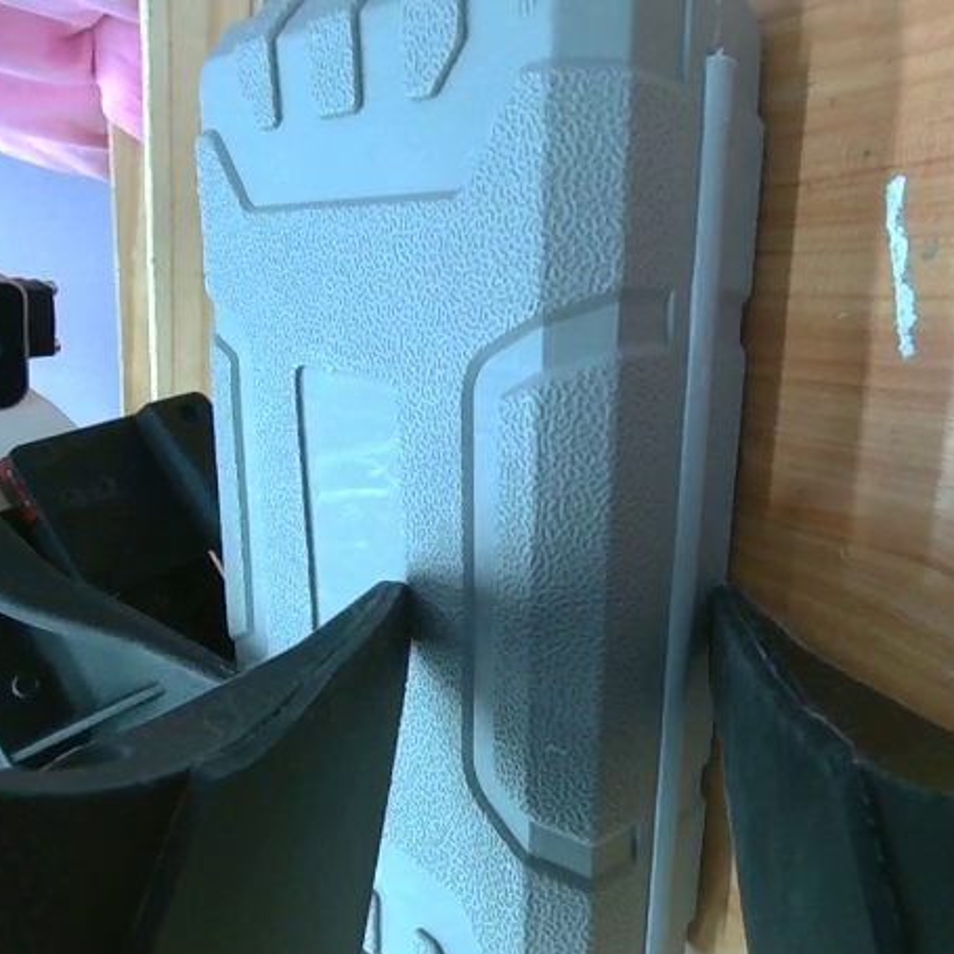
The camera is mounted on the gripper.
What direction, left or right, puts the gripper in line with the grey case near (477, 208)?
left
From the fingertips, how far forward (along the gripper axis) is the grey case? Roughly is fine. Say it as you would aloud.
twenty-seven millimetres
